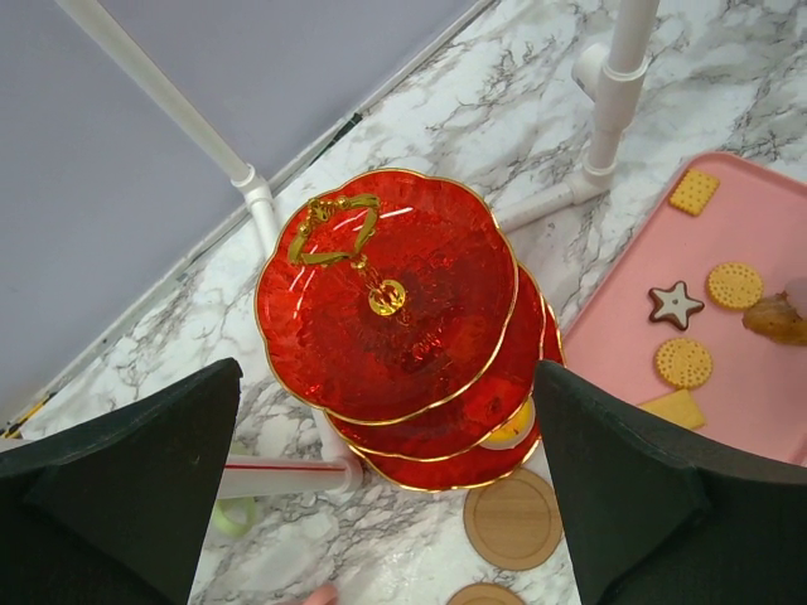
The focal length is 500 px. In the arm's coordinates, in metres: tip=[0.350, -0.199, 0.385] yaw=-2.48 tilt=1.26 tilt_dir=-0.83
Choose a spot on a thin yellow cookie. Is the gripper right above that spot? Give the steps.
Thin yellow cookie: at (685, 364)
Where the gripper would land: (469, 447)
Error right in the image ≈ 0.189 m
Error up in the image ≈ 0.082 m
Image right, in the arm's axes = (cos(yaw), sin(yaw)) = (cos(-2.48), sin(-2.48)) = (-0.789, -0.614)
Image up, in the arm's axes = (-sin(yaw), cos(yaw)) = (0.614, -0.789)
Move = error right * image right + error up * image up = 0.189 * (-0.789, -0.614) + 0.082 * (0.614, -0.789) = (-0.099, -0.181) m
Target = tip + move = (0.350, -0.199) + (-0.099, -0.181) = (0.251, -0.380) m
Length of the move = sqrt((-0.099)^2 + (-0.181)^2) = 0.206 m
Lined up (within 0.02 m)? 0.206 >= 0.02, so no
